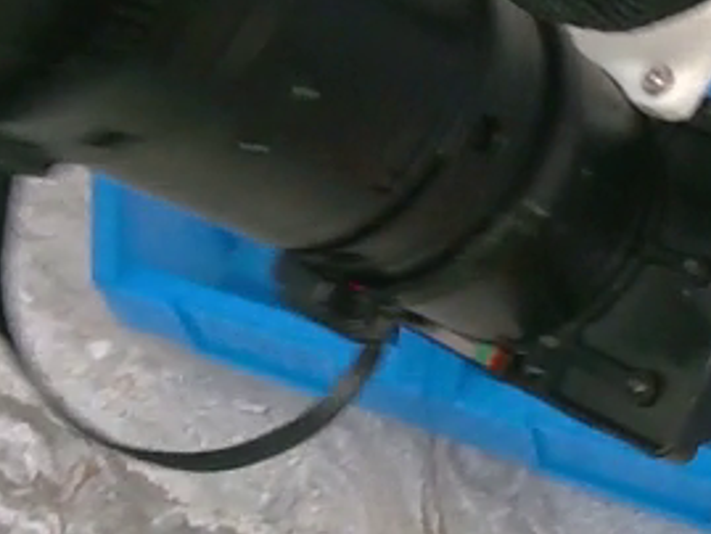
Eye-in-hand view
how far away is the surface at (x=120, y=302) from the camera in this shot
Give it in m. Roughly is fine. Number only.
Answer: 0.45
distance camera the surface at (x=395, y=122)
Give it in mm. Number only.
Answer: 135
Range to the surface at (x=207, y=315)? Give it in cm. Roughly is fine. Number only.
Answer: 42
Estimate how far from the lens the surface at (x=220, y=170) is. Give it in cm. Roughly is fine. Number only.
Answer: 13
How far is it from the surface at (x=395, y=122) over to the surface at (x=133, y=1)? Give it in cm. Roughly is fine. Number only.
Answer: 4
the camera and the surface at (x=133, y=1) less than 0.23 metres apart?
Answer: Yes
